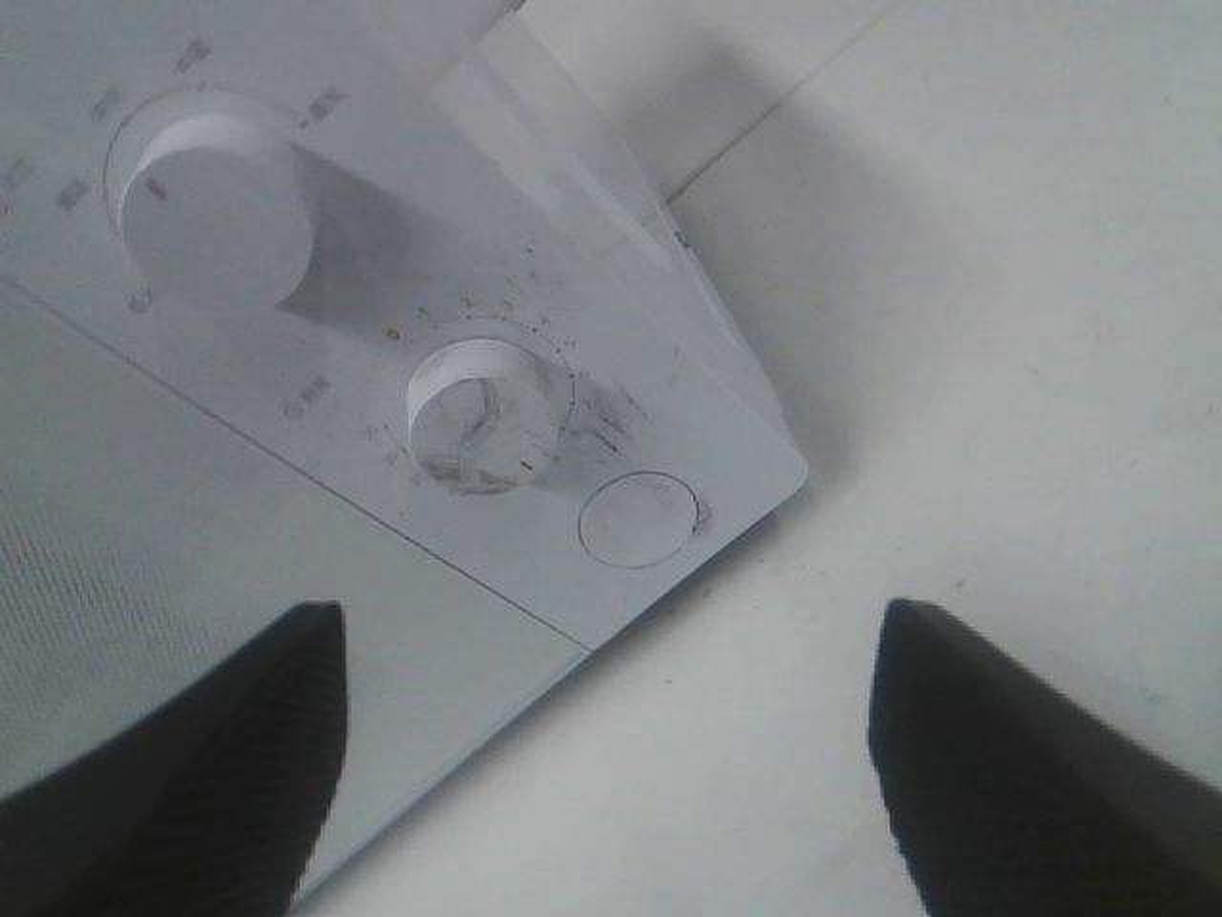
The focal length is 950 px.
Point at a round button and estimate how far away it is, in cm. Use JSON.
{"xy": [638, 520], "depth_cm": 27.5}
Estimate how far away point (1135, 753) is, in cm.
8.4
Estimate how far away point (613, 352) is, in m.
0.244
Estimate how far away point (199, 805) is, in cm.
7.9
